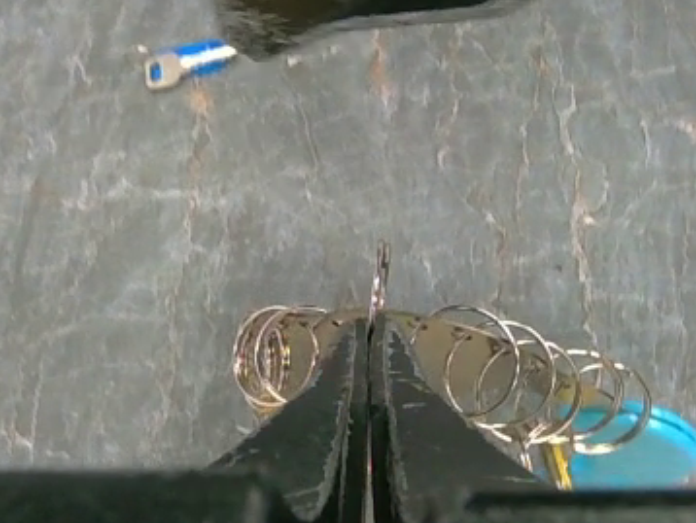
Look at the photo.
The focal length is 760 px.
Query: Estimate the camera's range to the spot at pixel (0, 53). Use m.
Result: roughly 0.468 metres
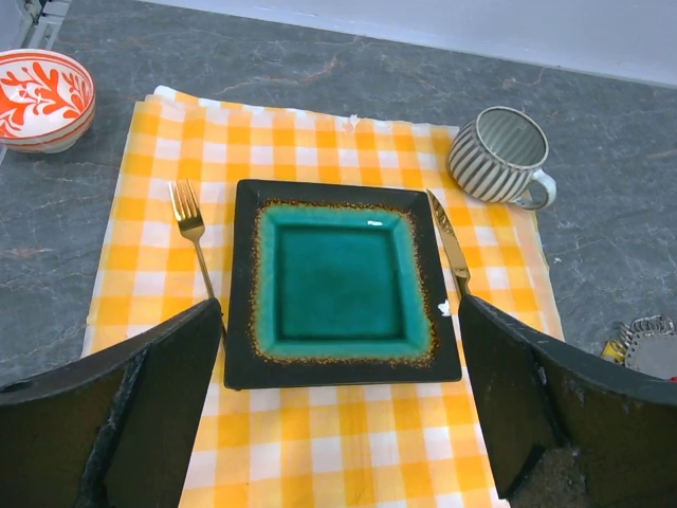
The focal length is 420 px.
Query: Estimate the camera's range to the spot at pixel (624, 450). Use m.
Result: roughly 0.062 metres
